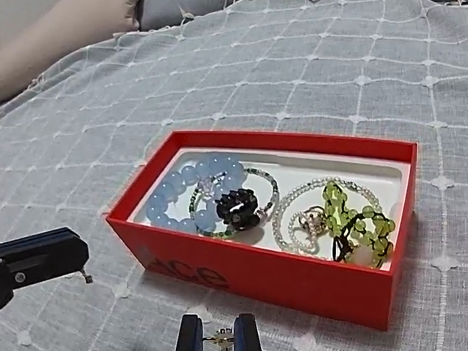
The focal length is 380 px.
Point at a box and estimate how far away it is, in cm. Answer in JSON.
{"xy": [246, 264], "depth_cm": 19.6}
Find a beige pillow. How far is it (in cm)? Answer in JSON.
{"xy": [97, 8], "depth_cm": 74.3}
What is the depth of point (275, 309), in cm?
21.9
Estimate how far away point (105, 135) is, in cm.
45.4
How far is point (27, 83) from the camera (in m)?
0.816
